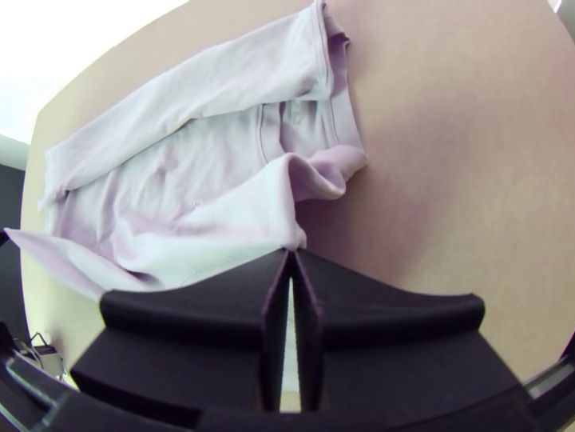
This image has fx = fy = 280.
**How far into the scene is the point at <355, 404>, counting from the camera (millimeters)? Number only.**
30

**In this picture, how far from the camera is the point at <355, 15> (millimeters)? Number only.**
225

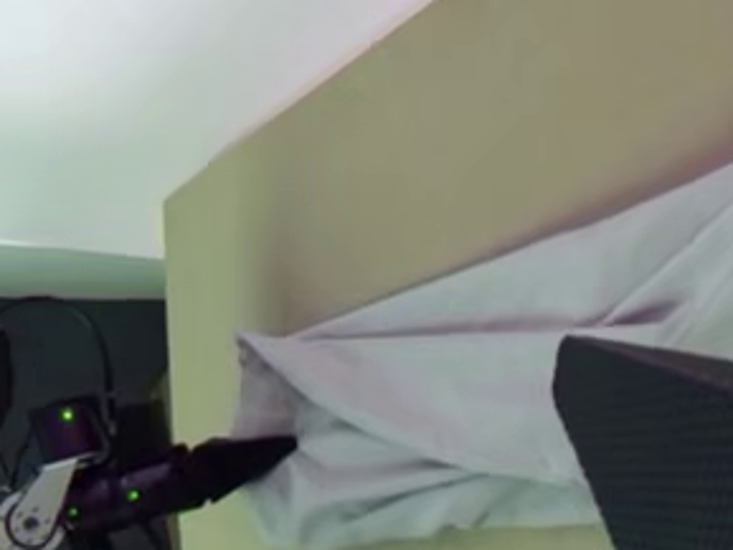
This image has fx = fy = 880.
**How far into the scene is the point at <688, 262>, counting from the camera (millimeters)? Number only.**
378

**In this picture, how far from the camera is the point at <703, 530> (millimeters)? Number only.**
80

